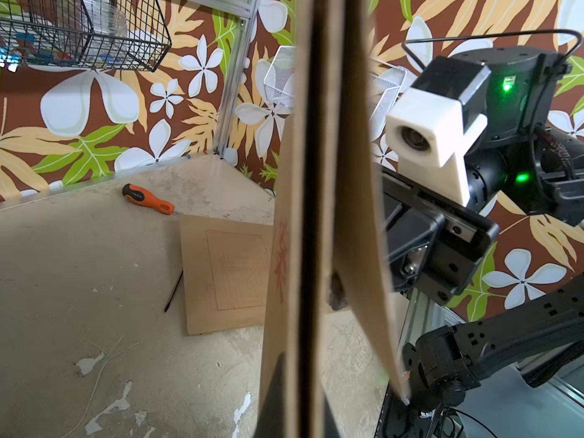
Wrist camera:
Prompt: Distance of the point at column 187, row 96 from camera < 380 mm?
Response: no

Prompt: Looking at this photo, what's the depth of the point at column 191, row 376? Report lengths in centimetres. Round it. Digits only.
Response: 41

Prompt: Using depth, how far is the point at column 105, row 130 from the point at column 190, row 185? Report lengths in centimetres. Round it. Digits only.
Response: 21

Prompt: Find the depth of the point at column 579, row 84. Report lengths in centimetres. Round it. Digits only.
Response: 46

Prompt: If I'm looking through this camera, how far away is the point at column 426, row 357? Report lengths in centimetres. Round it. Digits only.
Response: 44

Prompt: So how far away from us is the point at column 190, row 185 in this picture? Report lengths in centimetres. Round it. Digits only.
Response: 73

